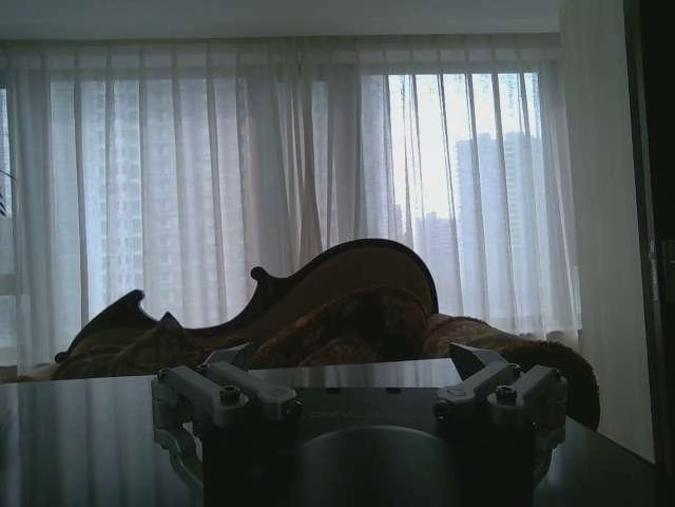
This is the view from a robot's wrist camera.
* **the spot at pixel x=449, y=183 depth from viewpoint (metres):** 2.53
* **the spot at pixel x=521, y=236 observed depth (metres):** 2.54
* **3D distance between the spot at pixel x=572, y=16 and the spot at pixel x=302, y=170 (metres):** 1.58
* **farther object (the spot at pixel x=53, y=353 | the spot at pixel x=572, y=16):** spot at pixel x=53, y=353
